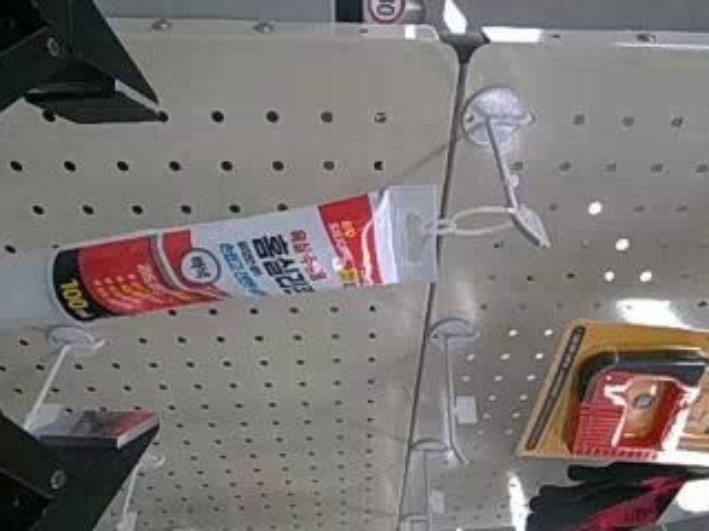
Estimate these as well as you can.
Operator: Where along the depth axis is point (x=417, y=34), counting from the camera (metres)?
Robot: 0.241 metres
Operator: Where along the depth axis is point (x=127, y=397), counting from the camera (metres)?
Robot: 0.414 metres
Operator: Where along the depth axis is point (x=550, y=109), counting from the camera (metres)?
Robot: 0.257 metres
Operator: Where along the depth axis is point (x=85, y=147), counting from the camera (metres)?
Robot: 0.269 metres
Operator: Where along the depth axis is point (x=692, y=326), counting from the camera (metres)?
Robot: 0.373 metres
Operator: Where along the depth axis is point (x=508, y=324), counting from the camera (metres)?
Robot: 0.366 metres
